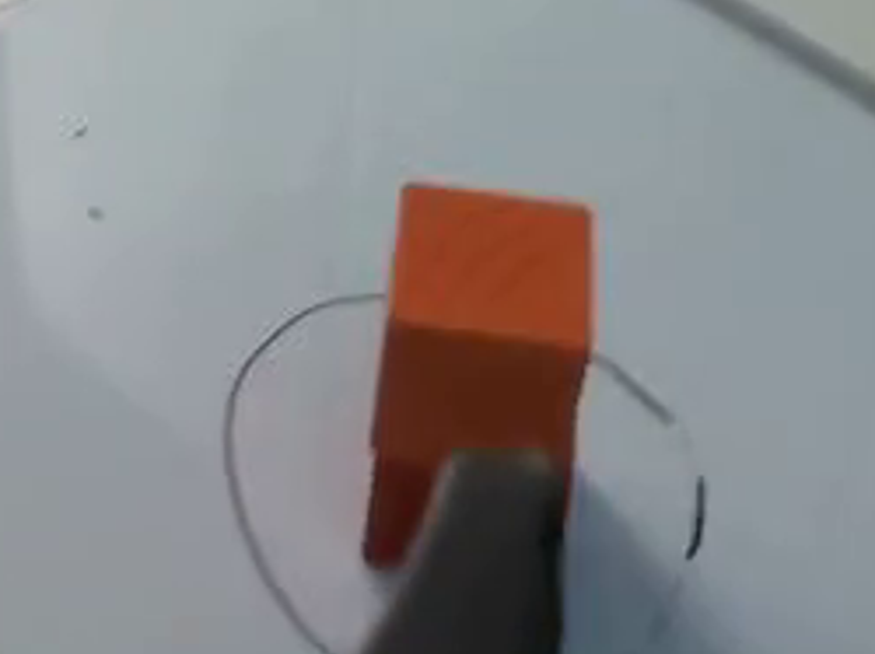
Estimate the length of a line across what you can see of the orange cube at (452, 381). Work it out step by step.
True size ≈ 4.7 cm
Edge pixels: (379, 372), (577, 397)
Apparent size = √((577 - 379)² + (397 - 372)²) = 200 px
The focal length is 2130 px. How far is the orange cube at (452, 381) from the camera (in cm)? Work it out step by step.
Depth = focal length × true size / apparent size = 2130 × 4.7 / 200 = 50.1 cm
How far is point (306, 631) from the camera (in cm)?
53.8
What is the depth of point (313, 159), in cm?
67.6
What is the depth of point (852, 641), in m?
0.558
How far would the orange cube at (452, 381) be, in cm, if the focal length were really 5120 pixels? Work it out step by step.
Depth = focal length × true size / apparent size = 5120 × 4.7 / 200 = 120.3 cm
